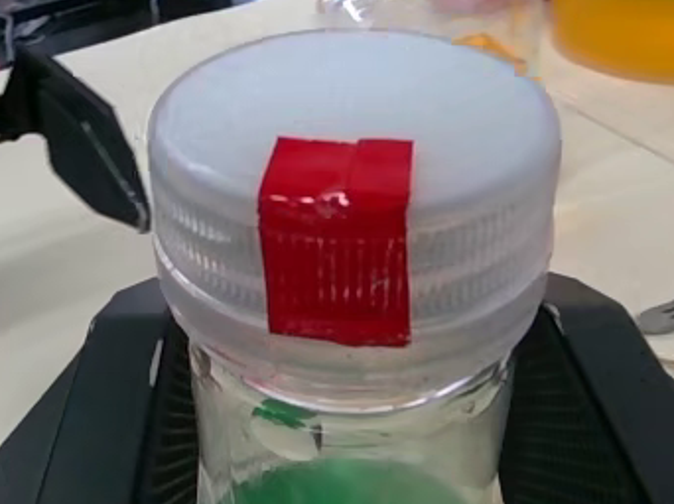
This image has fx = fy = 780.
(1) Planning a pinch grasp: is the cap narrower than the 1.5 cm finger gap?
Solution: No
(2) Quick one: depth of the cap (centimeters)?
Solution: 5.8
